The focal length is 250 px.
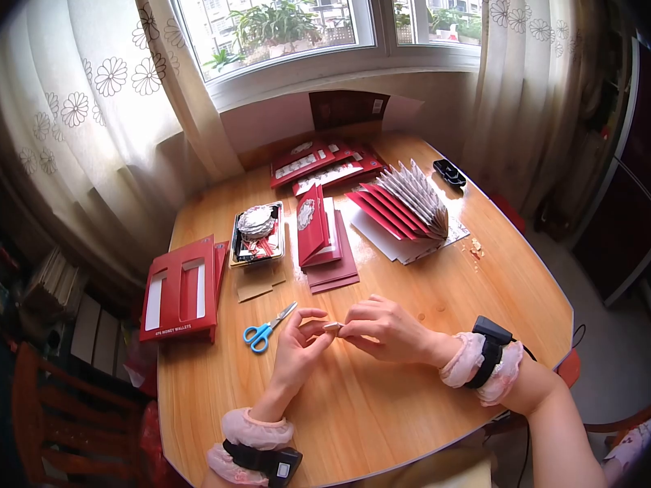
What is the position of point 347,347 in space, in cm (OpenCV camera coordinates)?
(3.6, 16.8, 38.1)

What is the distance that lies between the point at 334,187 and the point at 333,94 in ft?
0.966

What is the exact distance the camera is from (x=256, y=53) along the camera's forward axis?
946 mm

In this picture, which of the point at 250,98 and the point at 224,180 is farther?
the point at 224,180

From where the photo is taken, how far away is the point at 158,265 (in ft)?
1.637

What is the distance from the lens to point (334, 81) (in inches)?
25.55

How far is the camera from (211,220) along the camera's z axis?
654 millimetres

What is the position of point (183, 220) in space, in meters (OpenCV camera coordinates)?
(-0.435, -0.072, 0.677)

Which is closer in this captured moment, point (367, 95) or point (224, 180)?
point (367, 95)

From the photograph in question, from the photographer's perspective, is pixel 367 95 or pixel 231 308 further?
pixel 367 95

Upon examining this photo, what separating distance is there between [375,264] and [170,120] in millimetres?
697

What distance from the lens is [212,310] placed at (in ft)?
1.344

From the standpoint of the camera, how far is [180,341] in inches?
15.65

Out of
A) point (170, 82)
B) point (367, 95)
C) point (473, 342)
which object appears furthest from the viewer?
point (367, 95)

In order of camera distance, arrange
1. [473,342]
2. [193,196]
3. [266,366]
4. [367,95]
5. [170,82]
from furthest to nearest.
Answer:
[193,196]
[367,95]
[170,82]
[266,366]
[473,342]

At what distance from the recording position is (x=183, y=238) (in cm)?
63.5

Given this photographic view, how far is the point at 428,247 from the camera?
47.2 cm

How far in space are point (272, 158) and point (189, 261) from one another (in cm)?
42.8

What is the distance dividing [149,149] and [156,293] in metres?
0.437

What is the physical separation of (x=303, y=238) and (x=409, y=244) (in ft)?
0.729

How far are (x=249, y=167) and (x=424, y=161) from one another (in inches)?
21.82

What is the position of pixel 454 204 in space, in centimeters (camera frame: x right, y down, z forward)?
(32.1, -9.9, 55.8)

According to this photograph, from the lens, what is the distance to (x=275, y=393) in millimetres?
292
